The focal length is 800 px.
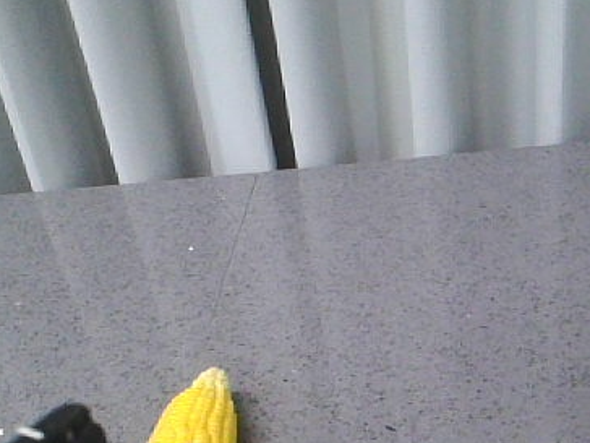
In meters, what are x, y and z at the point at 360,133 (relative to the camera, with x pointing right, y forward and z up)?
(0.064, 0.775, 0.085)

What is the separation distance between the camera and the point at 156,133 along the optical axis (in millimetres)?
794

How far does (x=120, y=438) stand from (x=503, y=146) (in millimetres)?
464

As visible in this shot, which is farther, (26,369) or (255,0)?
(255,0)

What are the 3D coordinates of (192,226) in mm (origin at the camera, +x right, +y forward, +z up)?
(-88, 694, -4)

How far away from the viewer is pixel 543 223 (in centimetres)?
60.9

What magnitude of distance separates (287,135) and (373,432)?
404mm

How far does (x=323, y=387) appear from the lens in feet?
1.577

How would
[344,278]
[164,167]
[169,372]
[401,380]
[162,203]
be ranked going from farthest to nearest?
1. [164,167]
2. [162,203]
3. [344,278]
4. [169,372]
5. [401,380]

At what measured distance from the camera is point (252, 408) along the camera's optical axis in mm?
475

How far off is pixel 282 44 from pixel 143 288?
0.264 meters

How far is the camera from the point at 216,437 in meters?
0.402

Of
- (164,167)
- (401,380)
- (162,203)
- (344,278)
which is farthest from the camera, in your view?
(164,167)

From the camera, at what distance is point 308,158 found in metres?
0.782

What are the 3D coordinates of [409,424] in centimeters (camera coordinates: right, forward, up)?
(6.4, 44.1, -11.3)

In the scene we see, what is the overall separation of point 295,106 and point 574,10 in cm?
26.3

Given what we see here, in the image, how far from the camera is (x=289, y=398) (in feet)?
1.565

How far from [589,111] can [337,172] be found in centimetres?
24.2

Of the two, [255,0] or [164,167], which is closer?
[255,0]

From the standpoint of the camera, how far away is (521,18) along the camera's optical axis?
2.283ft

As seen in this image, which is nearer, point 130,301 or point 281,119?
point 130,301

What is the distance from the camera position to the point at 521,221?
61.7 centimetres

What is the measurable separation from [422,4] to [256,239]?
250 mm
